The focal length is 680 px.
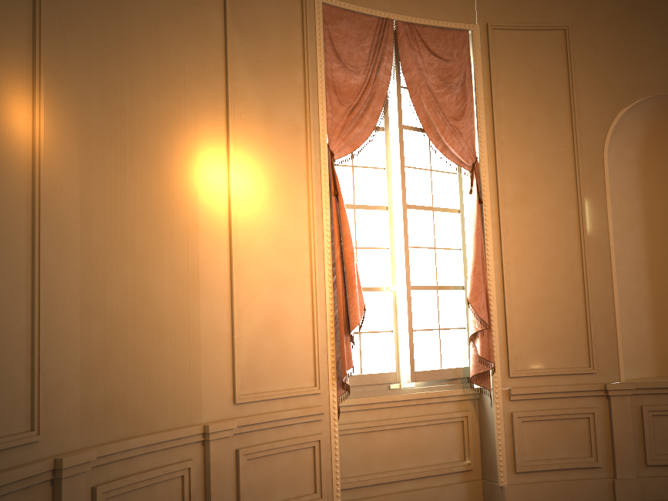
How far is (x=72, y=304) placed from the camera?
316 cm

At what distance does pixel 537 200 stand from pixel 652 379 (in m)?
1.70

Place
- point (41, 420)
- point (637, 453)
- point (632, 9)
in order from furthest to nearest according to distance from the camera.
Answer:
point (632, 9)
point (637, 453)
point (41, 420)

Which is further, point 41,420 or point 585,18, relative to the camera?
point 585,18

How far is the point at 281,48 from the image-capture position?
4.66 m

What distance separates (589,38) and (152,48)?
3.57 m

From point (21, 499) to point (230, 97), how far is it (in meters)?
2.53

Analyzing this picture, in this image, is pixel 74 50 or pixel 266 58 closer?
pixel 74 50

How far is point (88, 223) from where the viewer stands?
330 cm

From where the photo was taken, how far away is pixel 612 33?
18.1ft

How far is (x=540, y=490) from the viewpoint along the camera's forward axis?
5.06m

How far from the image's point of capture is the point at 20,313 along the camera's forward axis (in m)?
2.86

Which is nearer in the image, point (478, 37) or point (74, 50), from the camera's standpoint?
point (74, 50)

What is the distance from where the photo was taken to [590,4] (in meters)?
5.56

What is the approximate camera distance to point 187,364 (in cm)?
381

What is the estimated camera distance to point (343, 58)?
4933 mm

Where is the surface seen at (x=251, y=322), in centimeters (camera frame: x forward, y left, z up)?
(423, 51, -45)

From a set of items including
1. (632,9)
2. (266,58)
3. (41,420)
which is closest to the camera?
(41,420)

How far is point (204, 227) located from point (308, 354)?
1120 mm

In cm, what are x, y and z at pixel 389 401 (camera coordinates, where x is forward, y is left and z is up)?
(501, -41, -111)

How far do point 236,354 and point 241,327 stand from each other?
170 mm

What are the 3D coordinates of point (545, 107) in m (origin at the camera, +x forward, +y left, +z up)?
(5.47, -1.70, 1.15)

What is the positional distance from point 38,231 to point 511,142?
3701 mm
